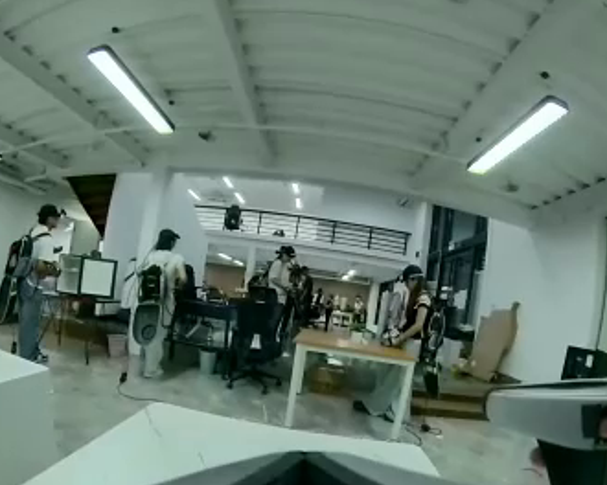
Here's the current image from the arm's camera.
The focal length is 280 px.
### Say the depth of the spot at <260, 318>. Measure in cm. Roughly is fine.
Roughly 272 cm.

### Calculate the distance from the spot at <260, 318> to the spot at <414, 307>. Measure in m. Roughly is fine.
Roughly 1.54 m.

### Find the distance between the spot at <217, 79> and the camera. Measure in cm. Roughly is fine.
The spot at <217, 79> sits about 236 cm away.

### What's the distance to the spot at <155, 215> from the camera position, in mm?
That's 3522 mm.

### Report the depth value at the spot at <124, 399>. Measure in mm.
Looks like 1834 mm.

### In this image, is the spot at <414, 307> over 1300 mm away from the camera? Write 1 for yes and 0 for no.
1

